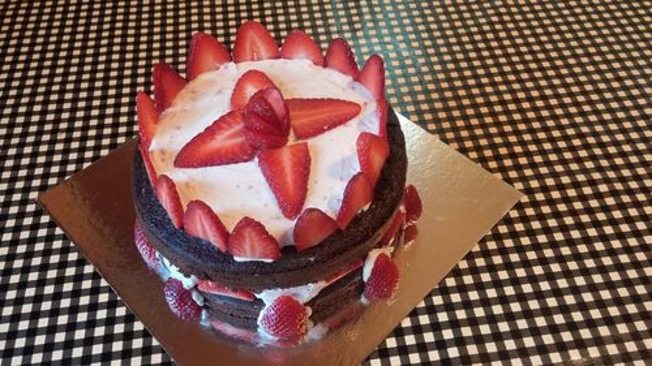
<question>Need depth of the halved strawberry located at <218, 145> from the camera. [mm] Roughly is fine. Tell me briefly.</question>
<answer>That's 798 mm.</answer>
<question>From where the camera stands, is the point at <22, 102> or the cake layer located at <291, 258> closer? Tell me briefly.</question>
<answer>That would be the cake layer located at <291, 258>.</answer>
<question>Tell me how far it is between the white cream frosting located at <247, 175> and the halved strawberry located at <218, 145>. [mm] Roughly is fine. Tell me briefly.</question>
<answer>Just about 30 mm.</answer>
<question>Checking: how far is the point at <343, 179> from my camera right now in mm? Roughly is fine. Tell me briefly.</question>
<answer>The camera is 793 mm from the point at <343, 179>.</answer>
